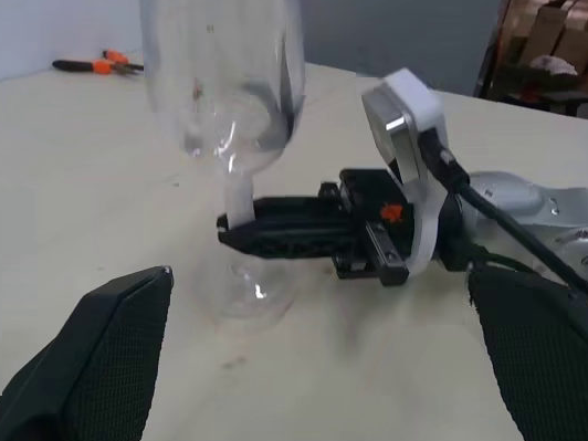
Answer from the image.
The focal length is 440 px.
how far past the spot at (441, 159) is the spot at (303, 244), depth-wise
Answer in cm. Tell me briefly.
5.8 cm farther.

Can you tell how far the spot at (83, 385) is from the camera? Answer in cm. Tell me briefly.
6.0 cm or so.

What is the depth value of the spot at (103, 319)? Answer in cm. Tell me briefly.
6.9 cm.

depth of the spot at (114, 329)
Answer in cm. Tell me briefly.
I'd say 7.0 cm.

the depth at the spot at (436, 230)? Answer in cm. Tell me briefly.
It's roughly 23.0 cm from the lens.

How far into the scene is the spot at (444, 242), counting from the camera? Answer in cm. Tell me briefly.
It's about 24.5 cm away.

